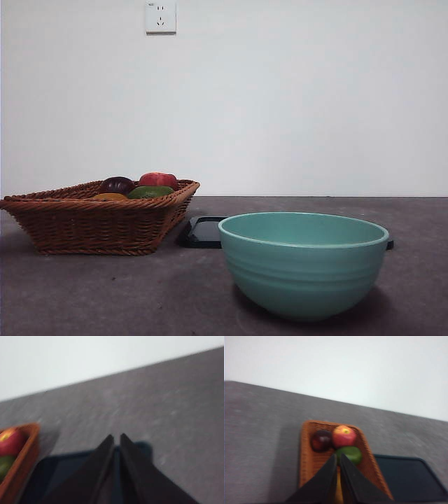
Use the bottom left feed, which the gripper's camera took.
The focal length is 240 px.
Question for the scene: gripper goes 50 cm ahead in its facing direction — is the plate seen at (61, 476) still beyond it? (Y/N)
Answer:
N
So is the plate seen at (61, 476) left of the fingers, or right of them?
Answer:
left
